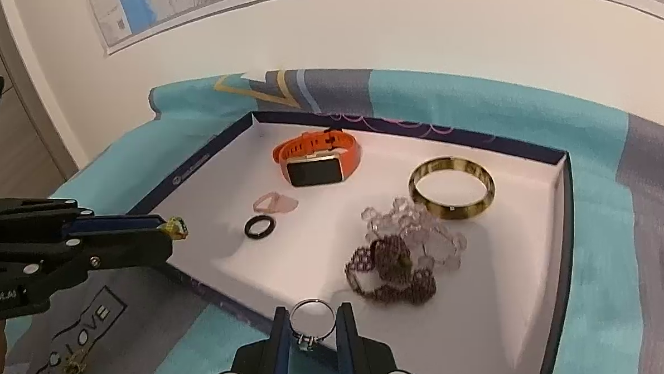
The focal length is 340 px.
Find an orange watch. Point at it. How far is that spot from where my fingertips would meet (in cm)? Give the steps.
Where the fingertips would meet: at (313, 327), depth ≈ 12.9 cm
Orange watch: at (315, 157), depth ≈ 25.0 cm
Forward = object depth − fingertip depth = 25.0 − 12.9 = 12.1 cm
Right of the fingertips ≈ 0.3 cm
Down from the fingertips ≈ -9.3 cm
Distance = √(forward² + right² + down²) = √(12.1² + 0.3² + (-9.3)²) = 15.3 cm
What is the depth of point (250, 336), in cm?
18.5
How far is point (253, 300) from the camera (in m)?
0.200
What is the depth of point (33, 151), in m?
1.003
